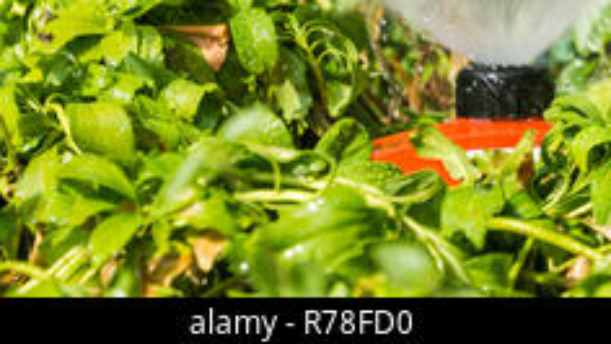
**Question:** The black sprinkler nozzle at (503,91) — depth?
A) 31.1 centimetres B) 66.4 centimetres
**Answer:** B

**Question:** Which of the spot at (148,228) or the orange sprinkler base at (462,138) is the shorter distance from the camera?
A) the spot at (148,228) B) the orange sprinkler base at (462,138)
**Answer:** A

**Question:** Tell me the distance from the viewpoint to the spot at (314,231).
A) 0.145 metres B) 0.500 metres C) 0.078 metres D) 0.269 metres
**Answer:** B

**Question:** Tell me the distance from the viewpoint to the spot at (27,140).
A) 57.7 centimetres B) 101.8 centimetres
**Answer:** A

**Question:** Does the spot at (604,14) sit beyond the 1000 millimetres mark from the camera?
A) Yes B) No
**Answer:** B

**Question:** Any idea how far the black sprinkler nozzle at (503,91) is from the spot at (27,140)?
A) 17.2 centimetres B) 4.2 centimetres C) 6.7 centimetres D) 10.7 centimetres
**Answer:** A

